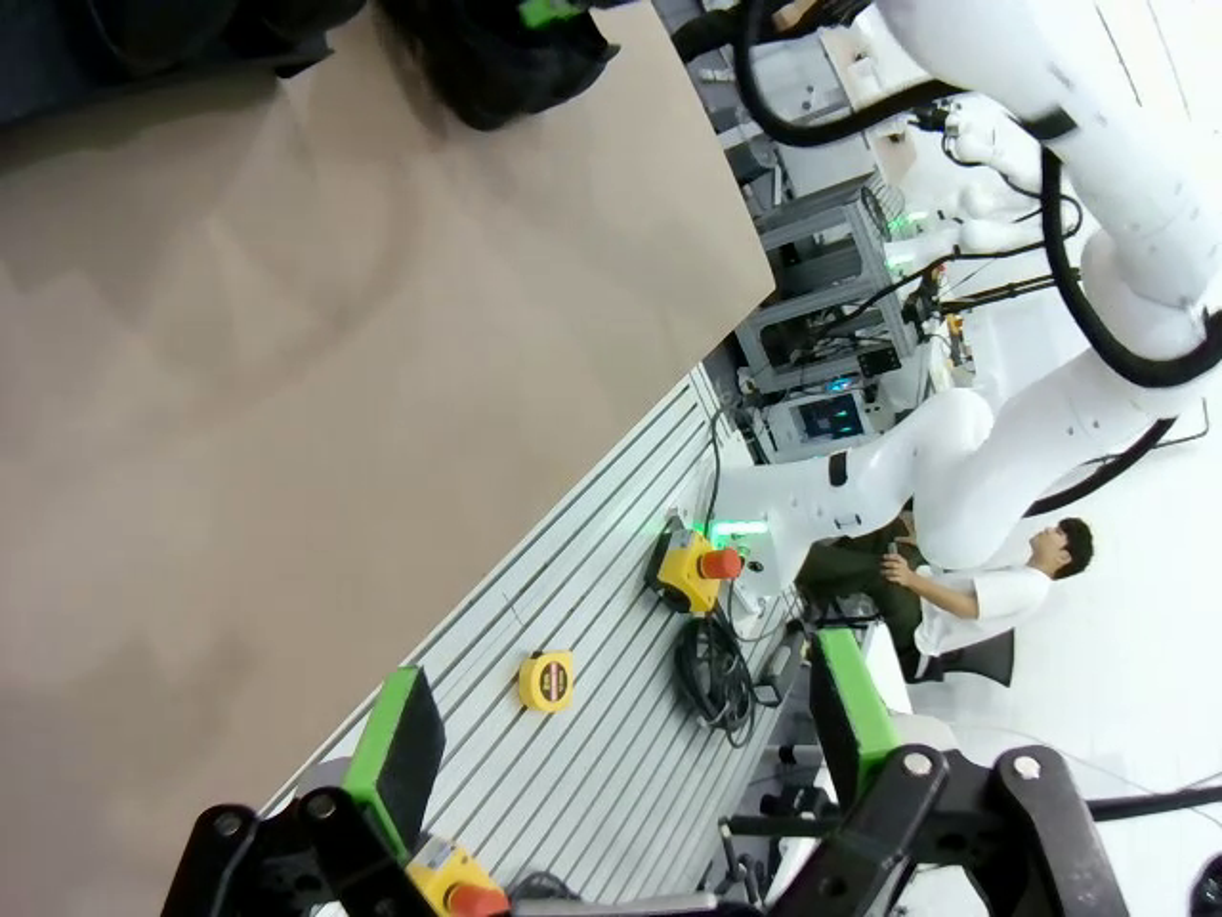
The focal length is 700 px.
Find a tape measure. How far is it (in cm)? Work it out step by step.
Pixel: (545, 677)
Opposite edges: (545, 654), (545, 711)
Apparent span = 711 - 654 = 57 px
Real span ~ 5.7 cm
Distance = focal length * real span / apparent span = 700 * 5.7 / 57 = 70.0 cm
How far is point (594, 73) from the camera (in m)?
0.550
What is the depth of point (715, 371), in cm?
270.7
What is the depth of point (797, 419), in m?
3.107
